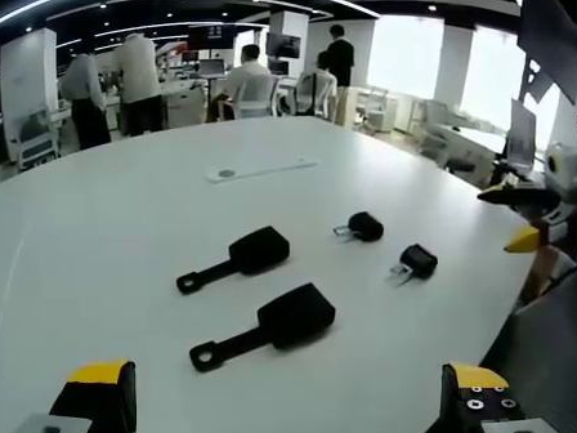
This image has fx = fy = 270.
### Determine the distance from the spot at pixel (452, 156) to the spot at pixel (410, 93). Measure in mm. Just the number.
2818

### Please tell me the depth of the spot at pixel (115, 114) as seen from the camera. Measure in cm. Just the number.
255.2

